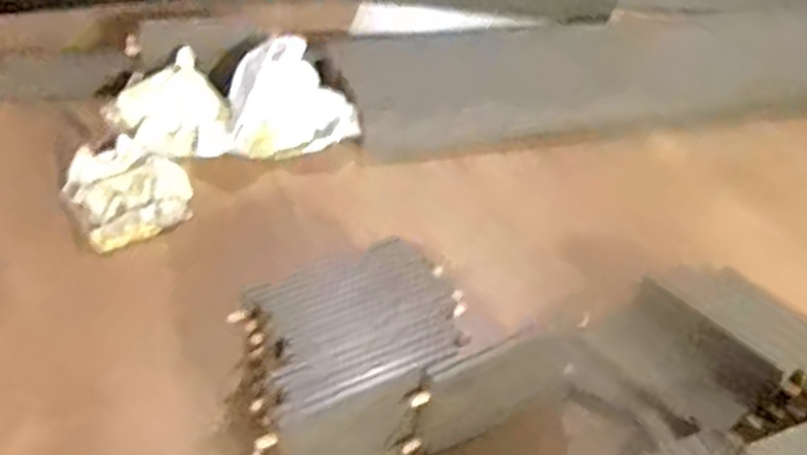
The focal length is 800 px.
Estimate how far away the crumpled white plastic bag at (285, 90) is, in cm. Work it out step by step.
Edge pixels: (230, 108), (357, 109)
Real size ≈ 15.4 cm
Apparent size = √((357 − 230)² + (109 − 108)²) = 127 px
Distance = focal length × real size / apparent size = 800 × 15.4 / 127 = 97.0 cm
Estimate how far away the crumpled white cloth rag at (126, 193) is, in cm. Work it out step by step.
Edge pixels: (66, 209), (183, 168)
Real size ≈ 13.5 cm
Apparent size = √((183 − 66)² + (209 − 168)²) = 124 px
Distance = focal length × real size / apparent size = 800 × 13.5 / 124 = 87.1 cm
